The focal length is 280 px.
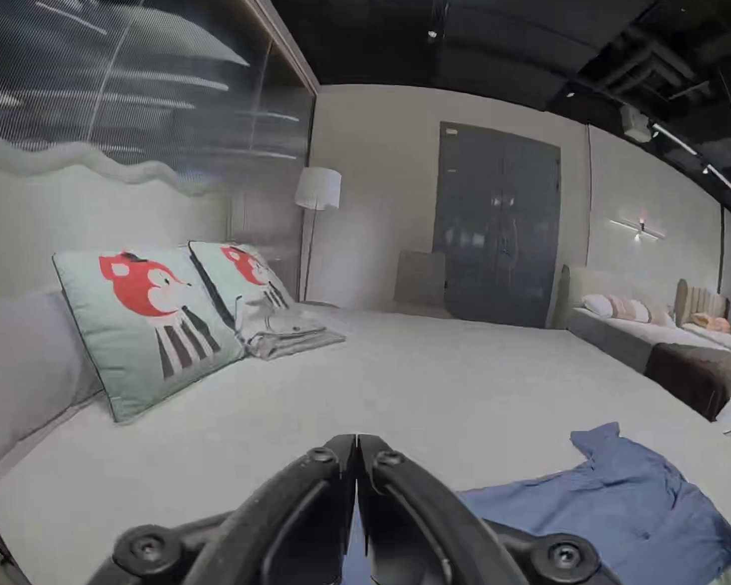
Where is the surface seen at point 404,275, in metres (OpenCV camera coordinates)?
(0.295, -0.134, 2.171)

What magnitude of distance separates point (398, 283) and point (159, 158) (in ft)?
5.730

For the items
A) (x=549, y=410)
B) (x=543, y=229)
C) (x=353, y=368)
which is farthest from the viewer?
(x=543, y=229)

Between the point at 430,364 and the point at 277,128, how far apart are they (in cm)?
223.0

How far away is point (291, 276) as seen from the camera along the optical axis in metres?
2.708

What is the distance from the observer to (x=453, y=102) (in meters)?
2.630

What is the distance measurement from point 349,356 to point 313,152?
274.8 cm

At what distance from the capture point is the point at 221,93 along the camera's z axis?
126.2cm

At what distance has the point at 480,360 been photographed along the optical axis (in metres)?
0.832

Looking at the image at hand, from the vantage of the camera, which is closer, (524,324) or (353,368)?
(353,368)

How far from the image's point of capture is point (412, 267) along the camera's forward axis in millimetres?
2177

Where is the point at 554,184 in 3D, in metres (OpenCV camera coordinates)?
(2.111, -1.265, 2.620)

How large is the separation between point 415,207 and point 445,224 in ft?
1.171

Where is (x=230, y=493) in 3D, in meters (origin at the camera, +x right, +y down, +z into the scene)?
(-0.175, 0.255, 0.277)

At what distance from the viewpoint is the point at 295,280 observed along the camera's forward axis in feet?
9.182

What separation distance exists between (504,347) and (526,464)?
684mm

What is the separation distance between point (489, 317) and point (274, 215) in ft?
7.822

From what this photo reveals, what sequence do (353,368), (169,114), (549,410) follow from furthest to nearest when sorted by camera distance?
(169,114) → (353,368) → (549,410)

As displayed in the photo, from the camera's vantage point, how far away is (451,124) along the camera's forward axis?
2.675 meters

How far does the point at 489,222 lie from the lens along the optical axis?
9.125 feet

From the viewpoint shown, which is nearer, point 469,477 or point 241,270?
point 469,477

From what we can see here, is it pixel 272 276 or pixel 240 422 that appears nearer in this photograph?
pixel 240 422

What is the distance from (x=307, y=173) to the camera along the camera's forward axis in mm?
2123
